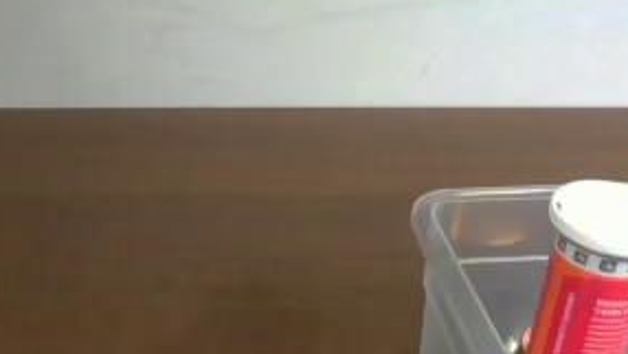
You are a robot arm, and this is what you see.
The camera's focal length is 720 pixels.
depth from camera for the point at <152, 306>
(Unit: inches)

15.2 in

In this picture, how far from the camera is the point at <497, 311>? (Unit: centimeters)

33.0 cm

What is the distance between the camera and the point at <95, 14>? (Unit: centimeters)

58.4 cm

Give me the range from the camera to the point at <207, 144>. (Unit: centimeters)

56.8 cm

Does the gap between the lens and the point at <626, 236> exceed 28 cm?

no

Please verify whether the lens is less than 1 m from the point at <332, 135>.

yes

